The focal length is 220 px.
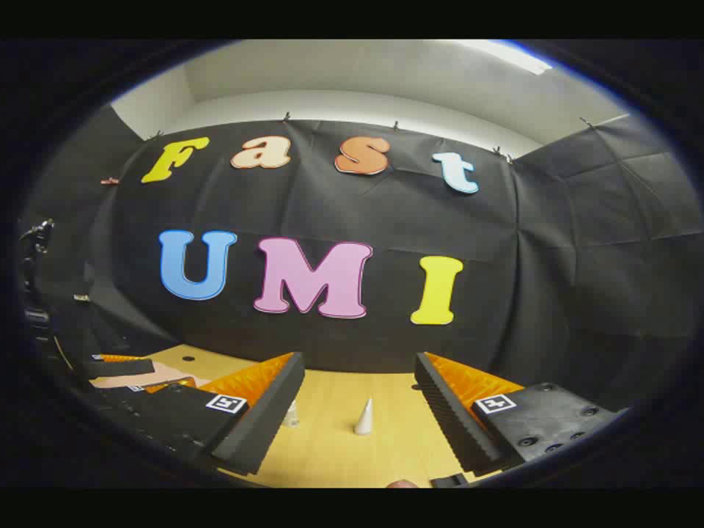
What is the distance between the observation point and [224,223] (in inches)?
26.27

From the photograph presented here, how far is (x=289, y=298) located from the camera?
695mm

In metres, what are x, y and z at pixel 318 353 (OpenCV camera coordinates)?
(-0.117, 0.344, 0.702)

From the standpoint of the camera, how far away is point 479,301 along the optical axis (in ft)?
2.392

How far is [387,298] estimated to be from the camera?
710mm

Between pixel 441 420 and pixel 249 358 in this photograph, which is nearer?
pixel 441 420

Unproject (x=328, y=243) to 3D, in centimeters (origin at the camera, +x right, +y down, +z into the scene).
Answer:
(-7.5, -7.5, 69.5)

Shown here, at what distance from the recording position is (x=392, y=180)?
0.709m

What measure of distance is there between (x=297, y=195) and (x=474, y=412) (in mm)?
741

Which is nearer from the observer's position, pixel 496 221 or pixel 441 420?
pixel 441 420

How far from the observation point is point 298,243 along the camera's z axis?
0.687 meters

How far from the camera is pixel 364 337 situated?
709mm

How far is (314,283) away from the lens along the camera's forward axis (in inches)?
27.19

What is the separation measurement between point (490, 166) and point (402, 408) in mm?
1125

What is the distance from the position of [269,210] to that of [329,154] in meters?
0.314

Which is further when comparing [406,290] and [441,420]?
[406,290]

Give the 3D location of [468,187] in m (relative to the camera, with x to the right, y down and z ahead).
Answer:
(0.453, -0.354, 0.730)

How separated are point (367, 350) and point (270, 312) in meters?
0.363

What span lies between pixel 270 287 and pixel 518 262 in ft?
3.157

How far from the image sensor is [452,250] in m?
0.722

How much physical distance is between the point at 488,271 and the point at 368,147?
0.701m
